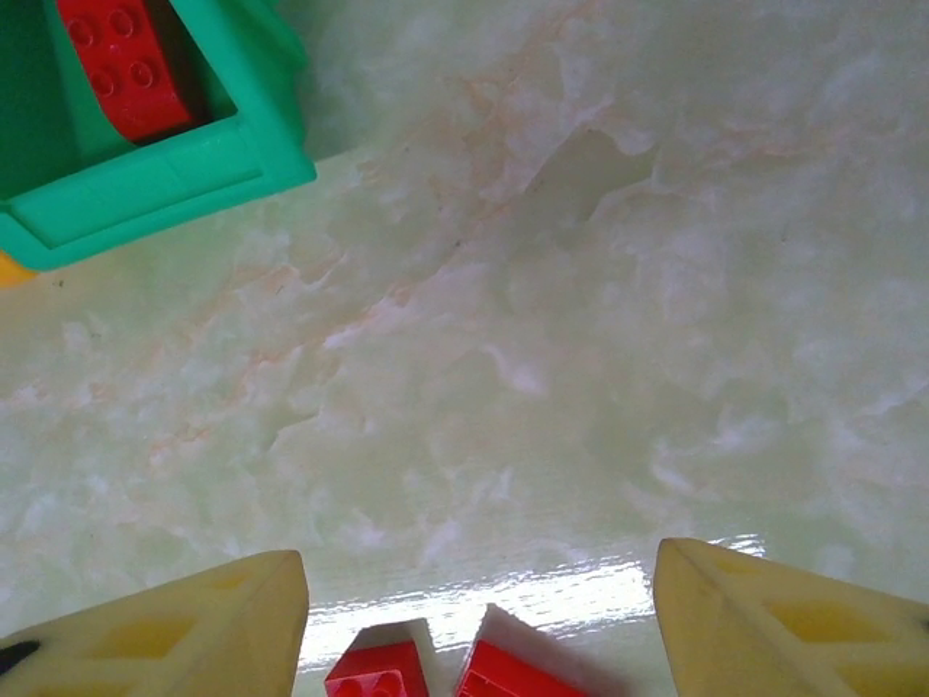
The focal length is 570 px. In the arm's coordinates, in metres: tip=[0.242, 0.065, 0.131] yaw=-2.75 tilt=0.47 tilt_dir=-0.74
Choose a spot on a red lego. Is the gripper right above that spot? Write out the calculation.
Red lego: pixel (382, 671)
Going straight down, the gripper lands at: (546, 443)
Error right in the image ≈ -0.062 m
Error up in the image ≈ -0.084 m
Image right, in the arm's axes = (cos(yaw), sin(yaw)) = (cos(-2.75), sin(-2.75)) = (-0.924, -0.382)
Image up, in the arm's axes = (-sin(yaw), cos(yaw)) = (0.382, -0.924)
Move = error right × image right + error up × image up = -0.062 × (-0.924, -0.382) + (-0.084) × (0.382, -0.924) = (0.025, 0.101) m
Goal = tip + move = (0.242, 0.065) + (0.025, 0.101) = (0.267, 0.166) m
Distance to move = √(0.025² + 0.101²) = 0.104 m
Lined up (within 0.02 m)? 0.104 ≥ 0.02, so no
